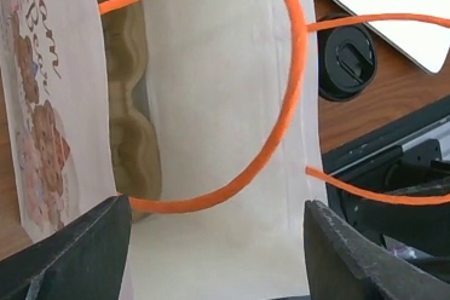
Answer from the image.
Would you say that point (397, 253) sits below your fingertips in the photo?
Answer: Yes.
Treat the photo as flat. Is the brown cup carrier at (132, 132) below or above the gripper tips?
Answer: In the photo, the brown cup carrier at (132, 132) is above the gripper tips.
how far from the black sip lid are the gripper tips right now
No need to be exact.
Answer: The straight-line distance between the gripper tips and the black sip lid is 36 cm.
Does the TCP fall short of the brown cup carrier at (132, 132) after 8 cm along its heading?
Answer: yes
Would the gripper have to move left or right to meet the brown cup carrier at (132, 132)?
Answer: With the gripper as reference, the brown cup carrier at (132, 132) sits to the left.
